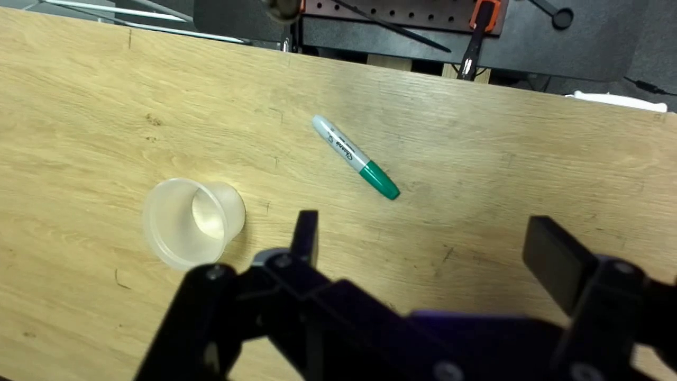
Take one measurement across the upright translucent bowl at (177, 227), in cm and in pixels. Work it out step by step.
True size ≈ 12.0 cm
Opposite edges: (142, 220), (240, 230)
Size in pixels = sqrt((240 - 142)^2 + (230 - 220)^2) = 99 px
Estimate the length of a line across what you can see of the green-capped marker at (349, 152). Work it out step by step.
True size ≈ 13.9 cm
Opposite edges: (314, 117), (396, 197)
Size in pixels = sqrt((396 - 314)^2 + (197 - 117)^2) = 115 px
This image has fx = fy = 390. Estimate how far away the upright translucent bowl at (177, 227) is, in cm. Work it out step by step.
Distance = focal length * true size / size in pixels = 390 * 12.0 / 99 = 47.3 cm
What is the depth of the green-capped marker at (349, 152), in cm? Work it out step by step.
Distance = focal length * true size / size in pixels = 390 * 13.9 / 115 = 47.1 cm
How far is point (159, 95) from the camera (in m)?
0.53
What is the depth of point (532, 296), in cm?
45.3
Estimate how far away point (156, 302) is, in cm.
59.2
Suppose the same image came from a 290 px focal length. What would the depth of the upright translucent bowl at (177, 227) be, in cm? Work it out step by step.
Distance = focal length * true size / size in pixels = 290 * 12.0 / 99 = 35.2 cm
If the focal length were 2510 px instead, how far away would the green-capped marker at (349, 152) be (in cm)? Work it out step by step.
Distance = focal length * true size / size in pixels = 2510 * 13.9 / 115 = 303.4 cm
